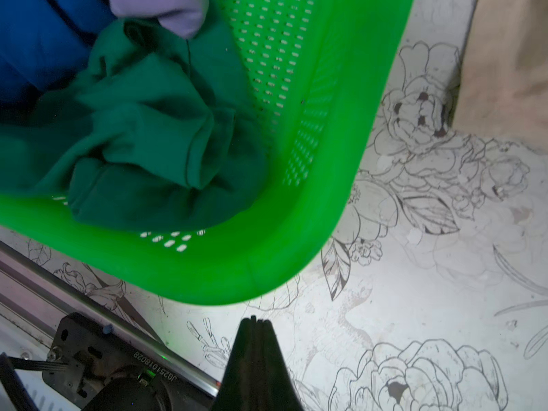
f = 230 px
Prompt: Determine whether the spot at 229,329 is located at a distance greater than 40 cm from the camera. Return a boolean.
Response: false

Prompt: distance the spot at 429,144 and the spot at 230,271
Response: 17.6 cm

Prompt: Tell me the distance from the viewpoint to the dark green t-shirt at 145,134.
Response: 11.1 cm

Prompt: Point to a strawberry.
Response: can't see any strawberry

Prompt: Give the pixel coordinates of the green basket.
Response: 312,214

